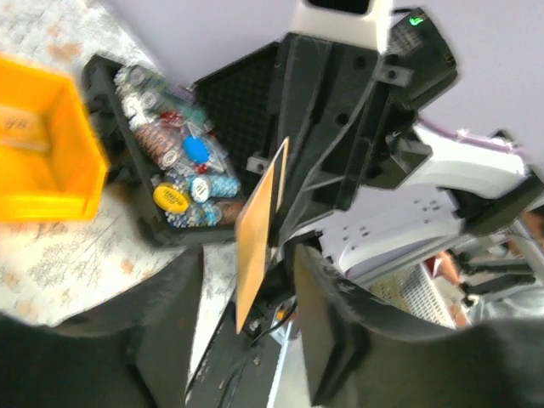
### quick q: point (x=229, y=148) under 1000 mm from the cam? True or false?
True.

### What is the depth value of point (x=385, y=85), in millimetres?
About 227 mm.

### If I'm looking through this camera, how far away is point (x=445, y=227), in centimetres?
About 52.4 cm.

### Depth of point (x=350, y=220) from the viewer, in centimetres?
About 56.6 cm.

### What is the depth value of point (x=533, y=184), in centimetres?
About 45.8 cm.

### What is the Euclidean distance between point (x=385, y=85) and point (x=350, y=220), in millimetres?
About 357 mm.

